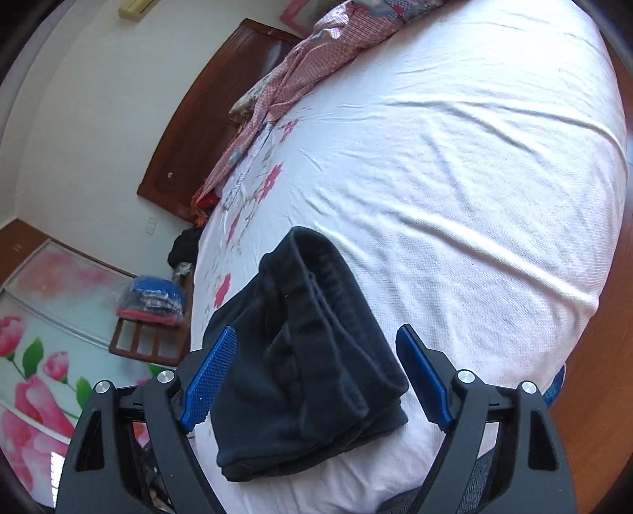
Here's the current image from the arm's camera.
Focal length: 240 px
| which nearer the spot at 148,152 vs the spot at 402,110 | the spot at 402,110 |
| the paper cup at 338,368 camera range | can't see any paper cup |
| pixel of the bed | 475,178 |
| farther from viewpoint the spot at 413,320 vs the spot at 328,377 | the spot at 413,320 |
